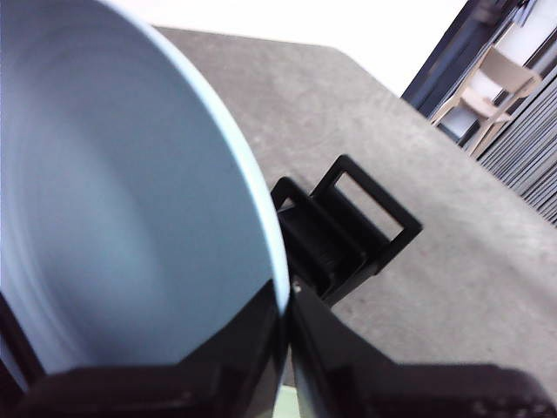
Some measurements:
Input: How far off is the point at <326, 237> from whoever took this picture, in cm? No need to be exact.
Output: Maybe 35 cm.
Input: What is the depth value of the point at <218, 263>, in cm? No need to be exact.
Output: Approximately 14 cm.
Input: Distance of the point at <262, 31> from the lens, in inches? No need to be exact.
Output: Close to 31 in.
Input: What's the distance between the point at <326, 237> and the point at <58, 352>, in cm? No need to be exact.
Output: 22 cm or so.
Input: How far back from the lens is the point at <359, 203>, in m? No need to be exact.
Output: That's 0.53 m.
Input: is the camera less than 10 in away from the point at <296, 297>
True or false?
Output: True
